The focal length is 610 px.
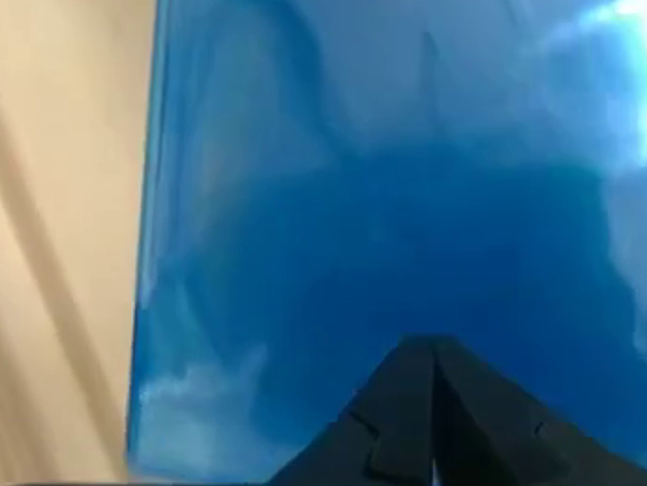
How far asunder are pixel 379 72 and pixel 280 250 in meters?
0.048

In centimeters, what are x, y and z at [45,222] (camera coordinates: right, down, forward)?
(-7.7, -0.6, 17.6)

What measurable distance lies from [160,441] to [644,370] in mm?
119

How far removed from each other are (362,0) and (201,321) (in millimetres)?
87

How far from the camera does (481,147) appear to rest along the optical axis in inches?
5.31

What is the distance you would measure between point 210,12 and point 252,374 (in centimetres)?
9.0

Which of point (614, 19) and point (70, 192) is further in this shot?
point (70, 192)

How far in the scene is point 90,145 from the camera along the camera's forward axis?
6.75 inches

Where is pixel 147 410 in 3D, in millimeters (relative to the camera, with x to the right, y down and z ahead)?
(-45, 44, 161)

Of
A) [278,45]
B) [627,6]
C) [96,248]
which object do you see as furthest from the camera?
[96,248]

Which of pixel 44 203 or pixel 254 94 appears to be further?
pixel 44 203

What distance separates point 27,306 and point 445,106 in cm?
12.9

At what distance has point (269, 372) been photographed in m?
0.150

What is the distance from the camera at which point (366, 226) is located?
14.2cm

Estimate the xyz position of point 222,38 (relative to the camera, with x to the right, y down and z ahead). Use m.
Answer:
(-0.025, -0.050, 0.153)

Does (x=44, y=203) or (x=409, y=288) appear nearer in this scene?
(x=409, y=288)

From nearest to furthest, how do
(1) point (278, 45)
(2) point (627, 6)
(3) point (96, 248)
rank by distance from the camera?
(2) point (627, 6)
(1) point (278, 45)
(3) point (96, 248)

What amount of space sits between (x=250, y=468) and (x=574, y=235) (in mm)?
97

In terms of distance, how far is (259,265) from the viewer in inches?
5.92

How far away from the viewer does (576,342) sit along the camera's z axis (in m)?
0.129

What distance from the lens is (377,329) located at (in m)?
0.142

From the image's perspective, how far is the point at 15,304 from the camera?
180mm

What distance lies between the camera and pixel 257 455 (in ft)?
0.500
